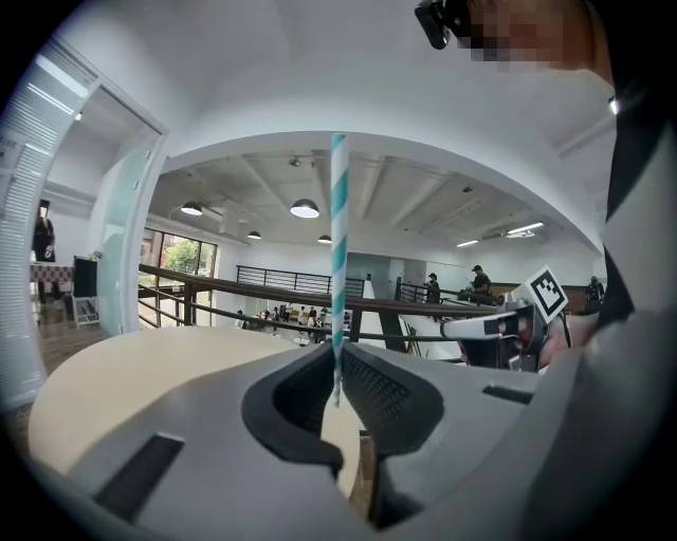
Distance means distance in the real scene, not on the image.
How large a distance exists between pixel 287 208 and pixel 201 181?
2880 mm

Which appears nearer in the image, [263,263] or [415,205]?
[415,205]

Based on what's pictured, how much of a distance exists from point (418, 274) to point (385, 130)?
22.040 ft

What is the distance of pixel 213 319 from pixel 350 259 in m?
6.528

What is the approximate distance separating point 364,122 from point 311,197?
4.165m

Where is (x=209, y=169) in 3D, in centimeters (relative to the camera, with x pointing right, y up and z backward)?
(-300.2, 231.5, -277.3)

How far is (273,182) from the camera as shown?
3947 millimetres

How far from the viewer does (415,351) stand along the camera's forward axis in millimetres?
4582

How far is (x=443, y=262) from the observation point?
6427mm

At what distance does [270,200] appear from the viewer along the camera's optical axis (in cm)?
477.1

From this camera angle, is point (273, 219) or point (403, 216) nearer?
point (403, 216)

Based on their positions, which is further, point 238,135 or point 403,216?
point 403,216

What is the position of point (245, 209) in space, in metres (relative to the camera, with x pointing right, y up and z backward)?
(-3.295, 2.091, -5.049)

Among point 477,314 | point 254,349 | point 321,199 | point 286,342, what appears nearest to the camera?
point 254,349

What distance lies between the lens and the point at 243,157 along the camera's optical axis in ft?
8.561

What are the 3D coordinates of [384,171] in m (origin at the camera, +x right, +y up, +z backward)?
(1.106, 2.313, -3.395)

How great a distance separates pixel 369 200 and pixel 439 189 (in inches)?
83.54

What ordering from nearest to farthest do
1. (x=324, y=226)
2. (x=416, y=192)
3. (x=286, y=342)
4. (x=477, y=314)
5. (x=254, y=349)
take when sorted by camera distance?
(x=254, y=349) → (x=286, y=342) → (x=477, y=314) → (x=416, y=192) → (x=324, y=226)

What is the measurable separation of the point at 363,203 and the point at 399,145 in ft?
14.395

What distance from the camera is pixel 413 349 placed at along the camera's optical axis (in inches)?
184.95

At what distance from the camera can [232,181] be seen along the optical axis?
137.04 inches

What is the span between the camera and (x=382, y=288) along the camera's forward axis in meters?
6.823

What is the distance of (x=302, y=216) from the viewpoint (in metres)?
2.829
